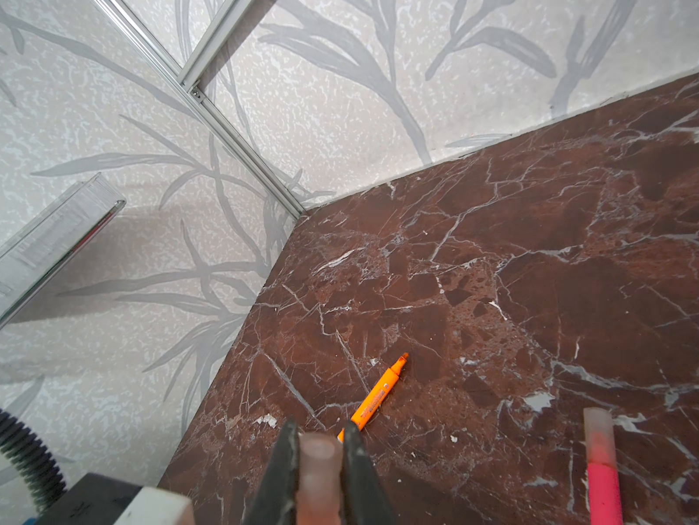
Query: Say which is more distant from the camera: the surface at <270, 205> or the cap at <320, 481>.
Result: The surface at <270, 205>.
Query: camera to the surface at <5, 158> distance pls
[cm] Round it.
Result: About 41 cm.
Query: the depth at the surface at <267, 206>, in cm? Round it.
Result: About 79 cm.
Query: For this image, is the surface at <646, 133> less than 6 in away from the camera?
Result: No.
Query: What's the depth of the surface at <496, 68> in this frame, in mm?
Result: About 461 mm.
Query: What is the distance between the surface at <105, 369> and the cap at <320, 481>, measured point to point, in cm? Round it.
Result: About 62 cm.
